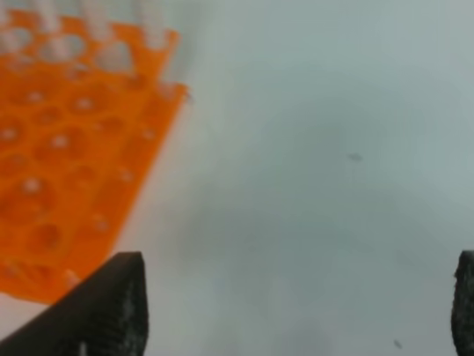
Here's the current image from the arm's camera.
* **fingertips to the rack at pixel (53, 177) along approach axis:** 0.151 m.
* **the rack at pixel (53, 177) lateral displacement:** 0.120 m left.
